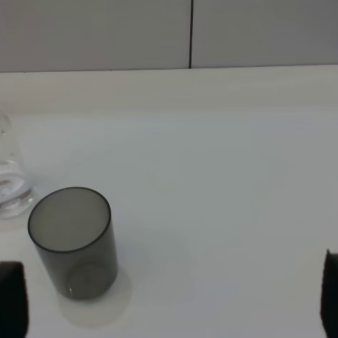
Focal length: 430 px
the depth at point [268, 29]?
63.5 centimetres
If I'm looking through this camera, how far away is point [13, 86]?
62.7 centimetres
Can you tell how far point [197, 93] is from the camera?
61.7 centimetres
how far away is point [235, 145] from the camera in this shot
53.5 centimetres
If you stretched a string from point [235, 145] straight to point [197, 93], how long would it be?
12.2 centimetres
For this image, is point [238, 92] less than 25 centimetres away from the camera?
no
